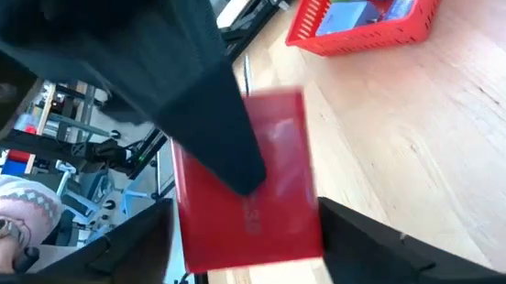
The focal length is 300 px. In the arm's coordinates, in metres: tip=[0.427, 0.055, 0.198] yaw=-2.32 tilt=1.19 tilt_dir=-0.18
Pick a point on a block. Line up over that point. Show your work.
Block: pixel (261, 228)
Where the gripper would land: (247, 210)
Error right in the image: about 0.014 m
Error up in the image: about -0.012 m
Image right, in the arm's axes = (cos(yaw), sin(yaw)) = (cos(-2.32), sin(-2.32)) = (-0.681, -0.732)
Image up, in the arm's axes = (-sin(yaw), cos(yaw)) = (0.732, -0.681)
Move = error right * image right + error up * image up = 0.014 * (-0.681, -0.732) + (-0.012) * (0.732, -0.681) = (-0.018, -0.002) m
New position = tip + move = (0.427, 0.055) + (-0.018, -0.002) = (0.409, 0.053) m
Length of the move = sqrt((-0.018)^2 + (-0.002)^2) = 0.018 m
Lined up already (within 0.02 m)? 0.018 < 0.02, so yes
